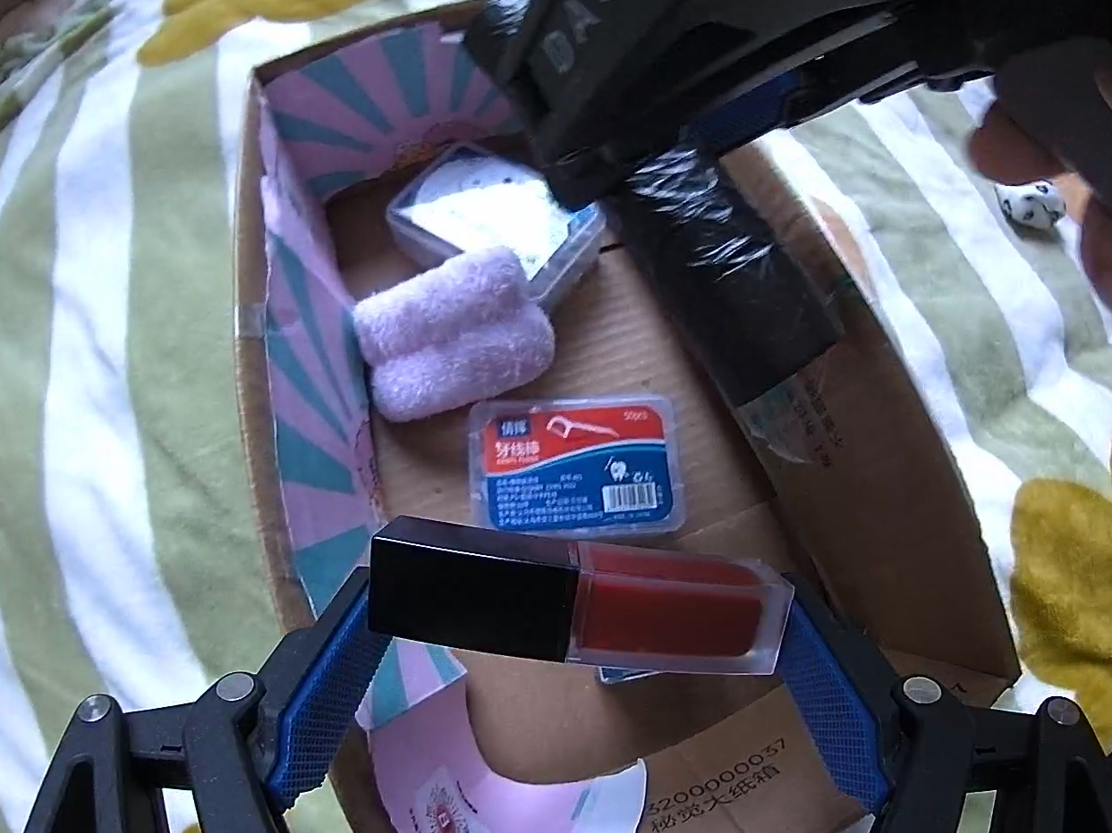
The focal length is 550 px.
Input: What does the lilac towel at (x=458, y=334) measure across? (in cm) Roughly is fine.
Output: 7 cm
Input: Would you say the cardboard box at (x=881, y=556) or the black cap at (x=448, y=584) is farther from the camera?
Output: the cardboard box
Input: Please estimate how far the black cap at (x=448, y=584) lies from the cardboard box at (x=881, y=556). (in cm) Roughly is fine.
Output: 15 cm
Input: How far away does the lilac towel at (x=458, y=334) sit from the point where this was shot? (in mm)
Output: 206 mm
